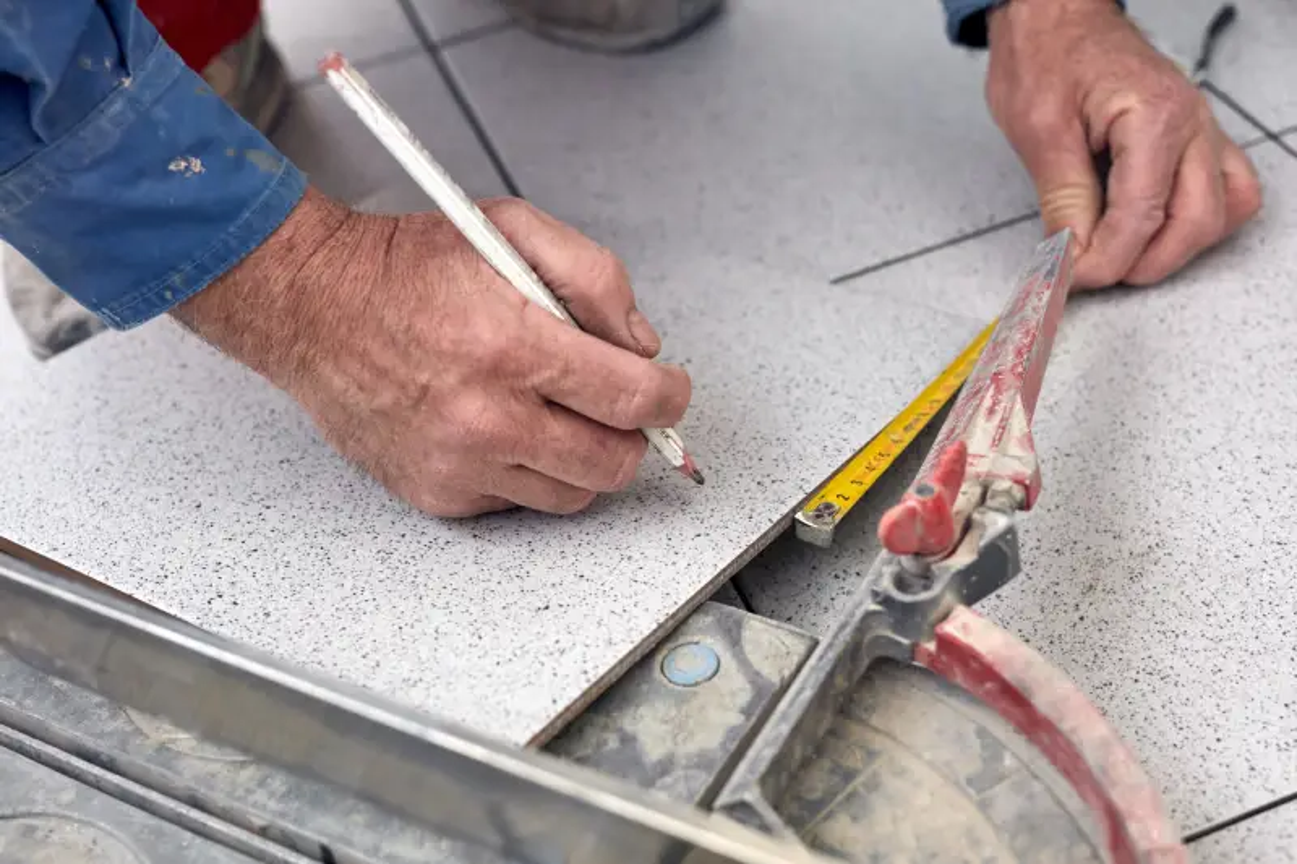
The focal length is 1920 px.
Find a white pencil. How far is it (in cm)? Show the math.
Position in the image: (469, 219)
Edge pixels: (326, 57), (699, 482)
Span in pixels = sqrt((699 - 326)^2 + (482 - 57)^2) = 565 px
True span: about 16.9 cm
Distance = focal length * true span / span in pixels = 1920 * 16.9 / 565 = 57.4 cm
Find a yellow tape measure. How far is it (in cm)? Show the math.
Position in the image: (884, 449)
Edge pixels: (801, 538), (994, 321)
Span in pixels = sqrt((994 - 801)^2 + (538 - 321)^2) = 290 px
True span: about 9.6 cm
Distance = focal length * true span / span in pixels = 1920 * 9.6 / 290 = 63.6 cm
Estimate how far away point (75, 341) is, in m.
0.749
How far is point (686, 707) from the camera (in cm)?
56.5
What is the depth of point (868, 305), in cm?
71.0
